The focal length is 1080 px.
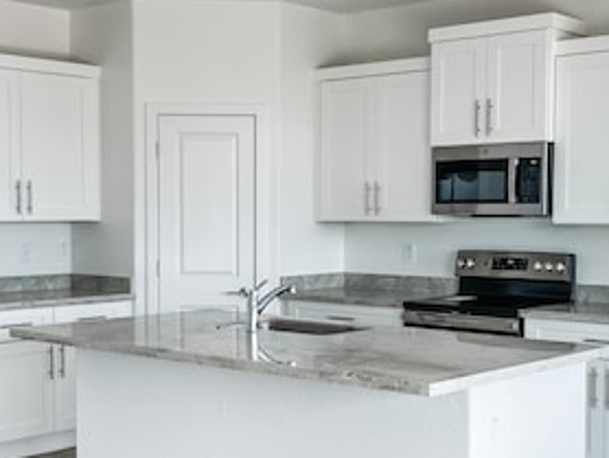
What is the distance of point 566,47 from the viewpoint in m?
5.36

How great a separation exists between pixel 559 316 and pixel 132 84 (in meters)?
2.72

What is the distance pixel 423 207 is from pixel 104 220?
188 centimetres

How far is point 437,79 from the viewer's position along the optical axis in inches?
228

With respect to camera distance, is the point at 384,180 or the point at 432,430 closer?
the point at 432,430

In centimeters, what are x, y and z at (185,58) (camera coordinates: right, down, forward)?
(-68, -97, 621)

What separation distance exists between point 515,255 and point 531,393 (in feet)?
7.78

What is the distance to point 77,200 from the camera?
6271 mm

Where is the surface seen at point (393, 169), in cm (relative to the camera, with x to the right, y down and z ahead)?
(50, -33, 613)

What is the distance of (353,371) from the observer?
3189mm

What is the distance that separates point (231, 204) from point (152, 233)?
18.9 inches

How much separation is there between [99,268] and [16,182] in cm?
75

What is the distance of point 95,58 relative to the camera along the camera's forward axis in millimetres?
6424

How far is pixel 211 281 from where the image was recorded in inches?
247

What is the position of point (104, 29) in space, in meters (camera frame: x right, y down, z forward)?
(-1.17, -1.16, 6.36)

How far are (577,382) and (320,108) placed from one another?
3049mm

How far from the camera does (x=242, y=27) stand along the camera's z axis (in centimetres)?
625

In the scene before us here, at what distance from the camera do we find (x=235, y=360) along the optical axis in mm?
3456

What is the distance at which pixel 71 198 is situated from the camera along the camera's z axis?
20.5 ft
